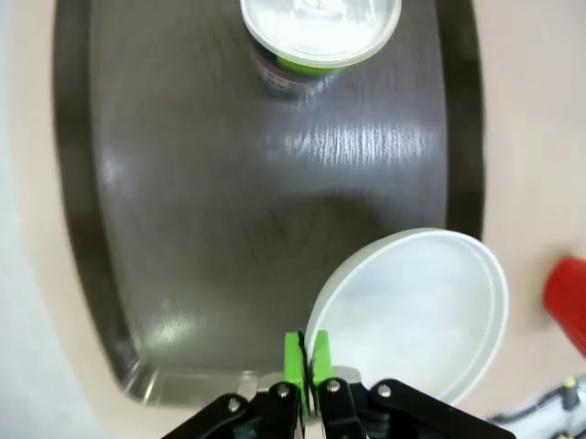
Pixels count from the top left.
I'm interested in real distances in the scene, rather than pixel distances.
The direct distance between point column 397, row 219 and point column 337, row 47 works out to 157 mm.
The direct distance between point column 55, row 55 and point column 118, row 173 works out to 99 mm.
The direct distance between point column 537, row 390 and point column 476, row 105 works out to 358 mm.
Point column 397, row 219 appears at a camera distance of 225 mm.
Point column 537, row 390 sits 296 mm from the camera.
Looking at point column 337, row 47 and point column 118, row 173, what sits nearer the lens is point column 337, row 47.
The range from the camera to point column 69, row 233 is 193 mm.
